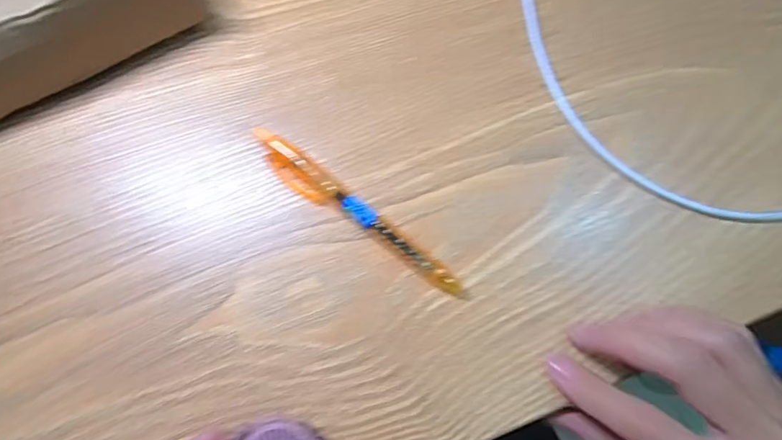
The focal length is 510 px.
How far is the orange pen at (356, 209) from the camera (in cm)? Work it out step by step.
Edge pixels: (256, 137), (465, 295)
Real span across the line of sight ~ 13.9 cm
Span in the image = sqrt((465 - 256)**2 + (295 - 137)**2) = 262 px
Distance = focal length * real span / span in the image = 510 * 13.9 / 262 = 27.1 cm
